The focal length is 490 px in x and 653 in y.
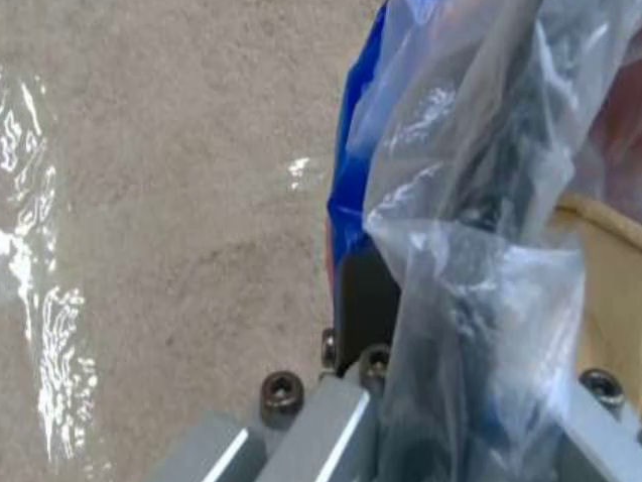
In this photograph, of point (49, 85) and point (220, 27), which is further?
point (220, 27)

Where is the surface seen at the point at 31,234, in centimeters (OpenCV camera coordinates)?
(-22.0, -0.4, 39.0)

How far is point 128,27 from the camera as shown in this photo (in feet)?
1.37

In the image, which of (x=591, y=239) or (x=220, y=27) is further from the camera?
(x=220, y=27)

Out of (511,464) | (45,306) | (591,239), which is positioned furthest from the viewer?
(45,306)

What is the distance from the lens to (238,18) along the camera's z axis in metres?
0.44

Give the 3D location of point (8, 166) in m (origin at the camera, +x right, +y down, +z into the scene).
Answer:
(-0.236, -0.042, 0.388)

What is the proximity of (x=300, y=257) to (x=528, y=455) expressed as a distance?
1.224ft

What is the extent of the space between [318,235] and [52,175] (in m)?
0.22

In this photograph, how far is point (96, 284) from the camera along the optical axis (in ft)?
1.31

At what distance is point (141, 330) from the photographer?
40.8 centimetres

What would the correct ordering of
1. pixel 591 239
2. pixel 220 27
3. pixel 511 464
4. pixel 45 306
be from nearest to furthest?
pixel 511 464
pixel 591 239
pixel 45 306
pixel 220 27

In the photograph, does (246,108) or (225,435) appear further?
(246,108)

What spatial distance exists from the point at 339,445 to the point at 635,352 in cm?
12.1

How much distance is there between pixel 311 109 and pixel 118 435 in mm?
263

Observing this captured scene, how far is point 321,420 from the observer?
0.08 metres

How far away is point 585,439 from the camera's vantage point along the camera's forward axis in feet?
0.24

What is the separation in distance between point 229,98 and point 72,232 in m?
0.15

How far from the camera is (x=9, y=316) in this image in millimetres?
384

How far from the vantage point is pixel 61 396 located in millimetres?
391

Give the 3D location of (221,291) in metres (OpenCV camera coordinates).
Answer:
(-0.084, 0.032, 0.427)

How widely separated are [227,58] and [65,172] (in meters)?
0.15

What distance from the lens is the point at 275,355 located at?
43.7 centimetres
